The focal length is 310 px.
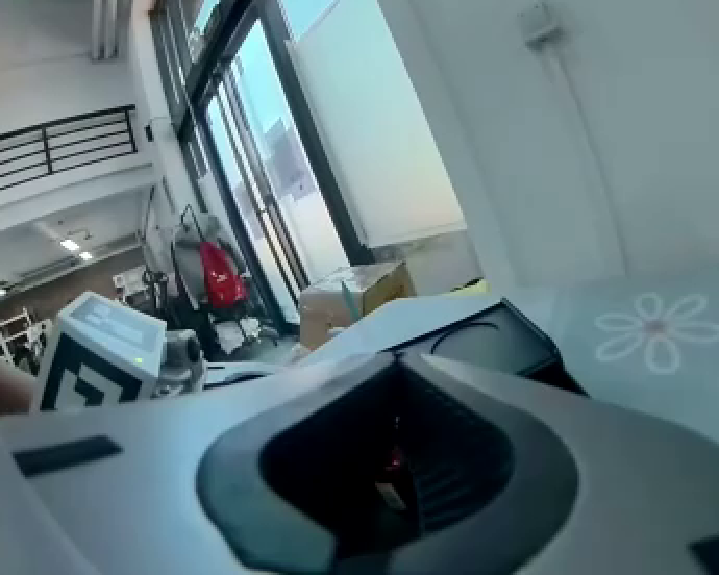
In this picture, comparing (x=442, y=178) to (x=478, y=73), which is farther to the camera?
(x=442, y=178)

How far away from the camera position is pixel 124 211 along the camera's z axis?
14.159ft

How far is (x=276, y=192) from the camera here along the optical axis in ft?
7.161

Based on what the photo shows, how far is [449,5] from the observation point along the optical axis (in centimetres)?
54.3

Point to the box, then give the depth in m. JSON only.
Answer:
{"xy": [482, 338], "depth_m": 0.347}

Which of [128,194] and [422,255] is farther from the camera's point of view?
[128,194]

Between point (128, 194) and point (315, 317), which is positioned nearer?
point (315, 317)

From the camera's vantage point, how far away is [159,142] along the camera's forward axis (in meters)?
3.171

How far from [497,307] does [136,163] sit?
192.73 inches

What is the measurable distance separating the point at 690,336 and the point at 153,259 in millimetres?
5250

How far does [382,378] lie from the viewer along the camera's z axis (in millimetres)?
102

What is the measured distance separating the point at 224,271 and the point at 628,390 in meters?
2.849

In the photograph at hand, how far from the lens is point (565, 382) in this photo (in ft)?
0.785

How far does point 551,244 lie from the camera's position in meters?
0.685

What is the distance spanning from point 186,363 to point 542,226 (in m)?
0.753

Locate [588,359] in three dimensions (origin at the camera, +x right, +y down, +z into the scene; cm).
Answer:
(25.2, 9.5, 30.9)

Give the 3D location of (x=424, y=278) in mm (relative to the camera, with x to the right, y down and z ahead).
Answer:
(368, -47, 1802)

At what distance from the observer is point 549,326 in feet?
1.328
